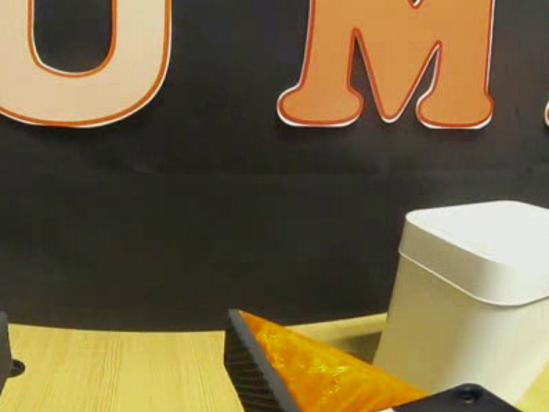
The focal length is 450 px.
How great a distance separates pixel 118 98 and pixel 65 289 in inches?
12.77

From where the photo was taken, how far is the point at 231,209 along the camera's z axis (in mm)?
597

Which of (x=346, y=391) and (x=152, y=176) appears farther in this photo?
(x=152, y=176)

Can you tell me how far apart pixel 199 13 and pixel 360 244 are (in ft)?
1.455

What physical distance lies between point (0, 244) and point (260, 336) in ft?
1.751

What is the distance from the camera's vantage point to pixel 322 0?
0.509 m

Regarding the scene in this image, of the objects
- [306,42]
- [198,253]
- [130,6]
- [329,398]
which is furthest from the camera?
[198,253]

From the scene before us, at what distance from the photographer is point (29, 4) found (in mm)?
416

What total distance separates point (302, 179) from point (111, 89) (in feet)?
0.944

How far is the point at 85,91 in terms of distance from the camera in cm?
47.5

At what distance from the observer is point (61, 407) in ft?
1.498

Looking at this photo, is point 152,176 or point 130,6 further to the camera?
point 152,176

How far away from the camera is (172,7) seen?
0.467 meters

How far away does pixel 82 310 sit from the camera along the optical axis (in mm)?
602

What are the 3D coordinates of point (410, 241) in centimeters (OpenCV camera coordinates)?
(15.5, 4.8, 48.4)

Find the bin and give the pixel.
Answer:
(501,285)

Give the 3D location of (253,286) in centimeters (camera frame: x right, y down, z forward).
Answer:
(-2.5, 13.7, 65.8)

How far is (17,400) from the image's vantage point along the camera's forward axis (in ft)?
1.460
